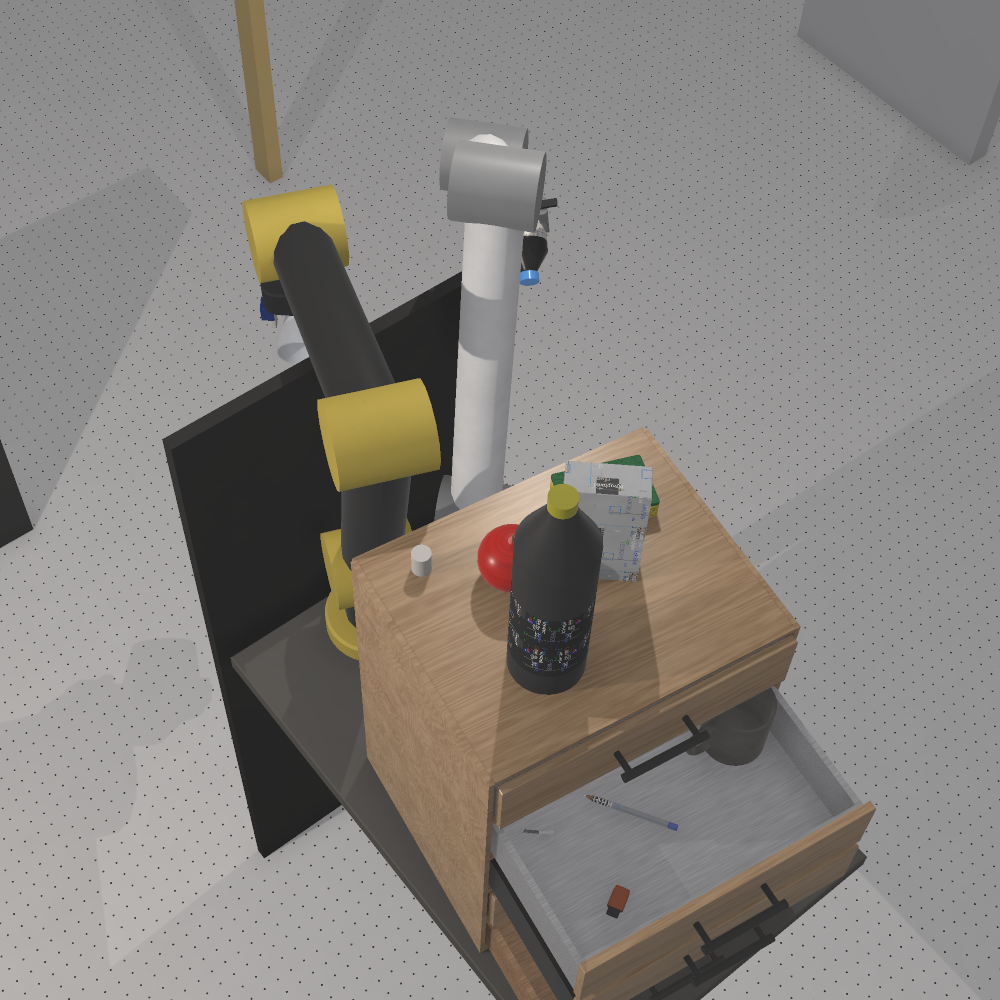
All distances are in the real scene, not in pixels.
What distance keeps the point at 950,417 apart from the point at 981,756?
2.729 feet

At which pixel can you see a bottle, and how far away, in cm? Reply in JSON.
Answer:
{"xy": [553, 594], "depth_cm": 159.9}

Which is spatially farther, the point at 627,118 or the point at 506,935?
the point at 627,118

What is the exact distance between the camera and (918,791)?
309.8 centimetres

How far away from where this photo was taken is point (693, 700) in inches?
70.52

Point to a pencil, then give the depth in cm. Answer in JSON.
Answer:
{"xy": [633, 812], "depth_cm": 189.4}

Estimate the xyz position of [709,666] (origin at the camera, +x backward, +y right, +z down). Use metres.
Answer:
(-1.794, 0.230, 0.183)

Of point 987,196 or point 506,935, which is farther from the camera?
point 987,196

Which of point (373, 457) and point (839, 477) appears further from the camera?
point (839, 477)

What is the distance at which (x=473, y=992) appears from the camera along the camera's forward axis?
2853 millimetres

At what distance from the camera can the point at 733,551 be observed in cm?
188.2

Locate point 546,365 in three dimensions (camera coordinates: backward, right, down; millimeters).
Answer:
(-3673, 105, -303)

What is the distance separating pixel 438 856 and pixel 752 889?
467 millimetres

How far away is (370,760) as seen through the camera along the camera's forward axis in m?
2.257

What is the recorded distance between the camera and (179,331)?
3700mm

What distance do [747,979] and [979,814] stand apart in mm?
566

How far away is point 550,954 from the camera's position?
6.007ft

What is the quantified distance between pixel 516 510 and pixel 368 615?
0.692 feet

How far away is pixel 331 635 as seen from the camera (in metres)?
2.355
